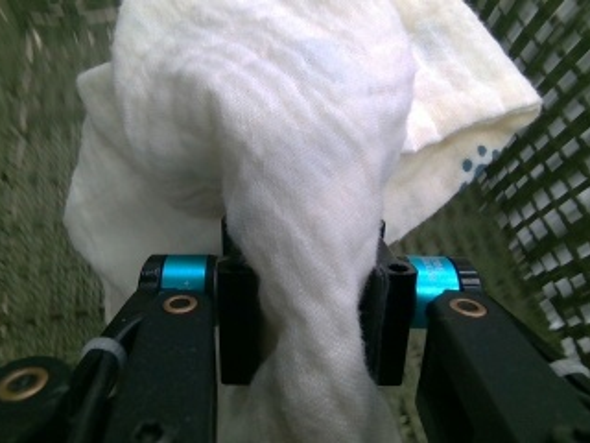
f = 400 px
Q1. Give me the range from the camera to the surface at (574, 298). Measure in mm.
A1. 190 mm

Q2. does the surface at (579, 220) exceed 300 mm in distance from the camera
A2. no

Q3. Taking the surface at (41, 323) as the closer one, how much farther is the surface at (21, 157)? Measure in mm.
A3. 31 mm

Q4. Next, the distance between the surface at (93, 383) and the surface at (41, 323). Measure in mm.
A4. 136 mm

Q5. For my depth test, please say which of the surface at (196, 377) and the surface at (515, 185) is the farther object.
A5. the surface at (515, 185)

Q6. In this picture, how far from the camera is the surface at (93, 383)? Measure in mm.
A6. 57 mm

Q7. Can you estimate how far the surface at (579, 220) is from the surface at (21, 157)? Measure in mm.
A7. 269 mm

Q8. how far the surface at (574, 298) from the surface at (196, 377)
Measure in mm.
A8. 195 mm

